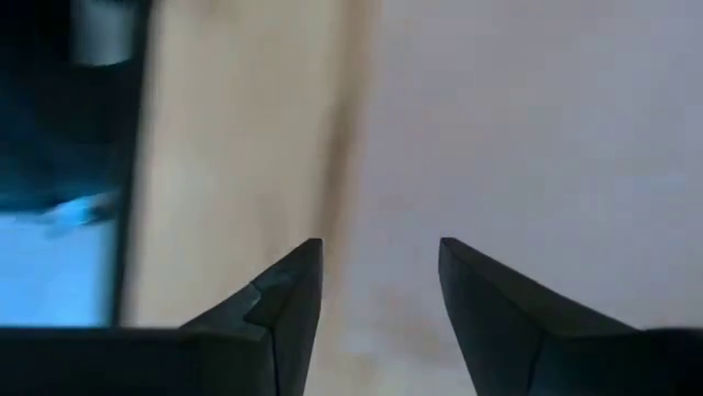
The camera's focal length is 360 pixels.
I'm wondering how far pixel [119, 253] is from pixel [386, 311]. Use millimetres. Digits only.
148

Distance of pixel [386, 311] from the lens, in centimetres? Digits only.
15.6

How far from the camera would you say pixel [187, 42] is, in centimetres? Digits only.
17.6

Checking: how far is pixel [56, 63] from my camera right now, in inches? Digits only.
7.9

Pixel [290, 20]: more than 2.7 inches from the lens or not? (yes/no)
Yes.

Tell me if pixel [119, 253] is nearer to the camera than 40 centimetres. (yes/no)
Yes.

